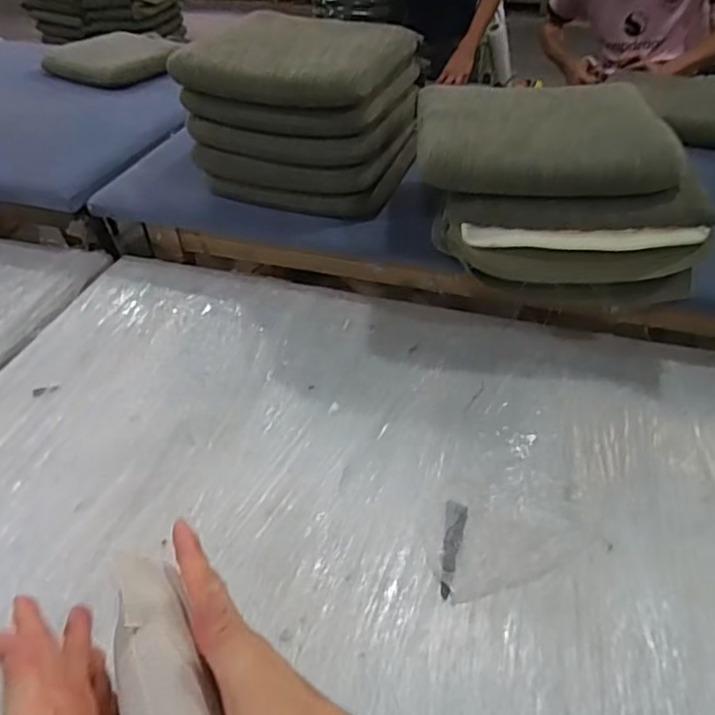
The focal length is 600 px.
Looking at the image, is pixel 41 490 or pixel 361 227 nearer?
pixel 41 490

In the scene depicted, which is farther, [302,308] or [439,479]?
[302,308]

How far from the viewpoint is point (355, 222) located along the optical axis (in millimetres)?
1339

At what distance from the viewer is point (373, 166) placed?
1.301m

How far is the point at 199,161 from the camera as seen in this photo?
1.392 metres

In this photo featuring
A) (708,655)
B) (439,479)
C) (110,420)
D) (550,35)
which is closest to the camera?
(708,655)

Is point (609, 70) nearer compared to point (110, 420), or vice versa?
point (110, 420)

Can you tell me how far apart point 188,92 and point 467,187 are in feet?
2.138

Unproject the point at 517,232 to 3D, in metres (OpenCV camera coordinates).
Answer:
(0.275, -0.215, 1.037)

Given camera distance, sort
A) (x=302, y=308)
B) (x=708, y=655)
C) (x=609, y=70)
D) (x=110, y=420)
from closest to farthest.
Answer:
(x=708, y=655), (x=110, y=420), (x=302, y=308), (x=609, y=70)

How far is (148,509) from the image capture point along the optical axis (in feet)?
3.157

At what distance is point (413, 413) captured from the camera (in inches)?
43.29

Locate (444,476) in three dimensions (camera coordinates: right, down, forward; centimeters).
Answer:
(14.3, 19.7, 99.3)

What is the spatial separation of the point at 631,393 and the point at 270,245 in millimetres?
858

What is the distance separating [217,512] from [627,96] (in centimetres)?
106.0

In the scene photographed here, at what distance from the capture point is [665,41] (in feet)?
6.266

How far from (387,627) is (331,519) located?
189 mm

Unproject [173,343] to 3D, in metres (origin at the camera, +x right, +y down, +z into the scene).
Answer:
(-0.380, -0.028, 1.247)

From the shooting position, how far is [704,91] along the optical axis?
1.630 meters

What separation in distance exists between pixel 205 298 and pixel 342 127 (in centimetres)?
47.9

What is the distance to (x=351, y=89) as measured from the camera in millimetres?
1148

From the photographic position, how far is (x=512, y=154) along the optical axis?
99.1 centimetres

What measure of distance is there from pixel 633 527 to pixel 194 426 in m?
0.741
